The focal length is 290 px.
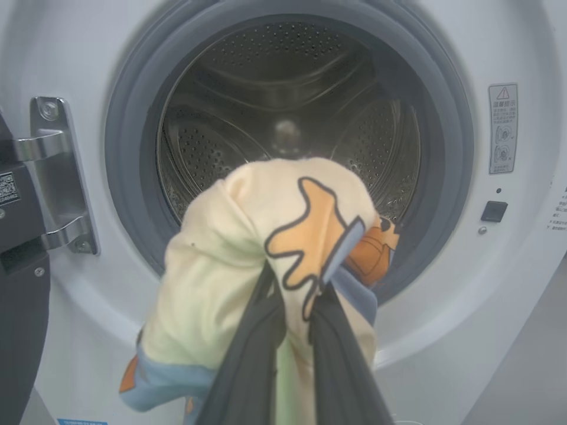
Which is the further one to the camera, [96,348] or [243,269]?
[96,348]

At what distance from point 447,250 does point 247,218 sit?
290 mm

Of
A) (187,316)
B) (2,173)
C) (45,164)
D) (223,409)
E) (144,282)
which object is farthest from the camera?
(144,282)

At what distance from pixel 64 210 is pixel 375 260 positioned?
0.891 ft

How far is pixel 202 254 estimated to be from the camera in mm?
98

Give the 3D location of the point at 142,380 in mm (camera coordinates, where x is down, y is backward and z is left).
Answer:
(62, -106, 52)

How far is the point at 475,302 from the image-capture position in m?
0.309

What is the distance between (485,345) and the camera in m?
0.334

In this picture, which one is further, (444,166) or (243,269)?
(444,166)

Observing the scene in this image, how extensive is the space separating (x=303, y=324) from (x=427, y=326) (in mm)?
323

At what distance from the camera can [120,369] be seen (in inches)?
13.06

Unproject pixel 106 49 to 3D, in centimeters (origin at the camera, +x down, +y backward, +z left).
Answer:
(-12.2, -22.4, 13.2)

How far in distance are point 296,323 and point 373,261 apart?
55 mm

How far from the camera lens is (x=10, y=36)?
209 millimetres

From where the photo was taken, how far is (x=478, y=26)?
218mm

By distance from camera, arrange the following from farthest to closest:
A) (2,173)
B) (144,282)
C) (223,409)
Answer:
1. (144,282)
2. (2,173)
3. (223,409)

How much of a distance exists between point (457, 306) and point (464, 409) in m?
0.213

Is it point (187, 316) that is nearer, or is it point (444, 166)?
point (187, 316)

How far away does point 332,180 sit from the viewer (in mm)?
87

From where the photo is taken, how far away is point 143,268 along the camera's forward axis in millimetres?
300

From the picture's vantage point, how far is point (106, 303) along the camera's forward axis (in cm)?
31.0

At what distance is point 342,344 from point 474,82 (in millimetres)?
266

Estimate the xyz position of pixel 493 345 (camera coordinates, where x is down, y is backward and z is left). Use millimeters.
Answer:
(168, -335, -266)
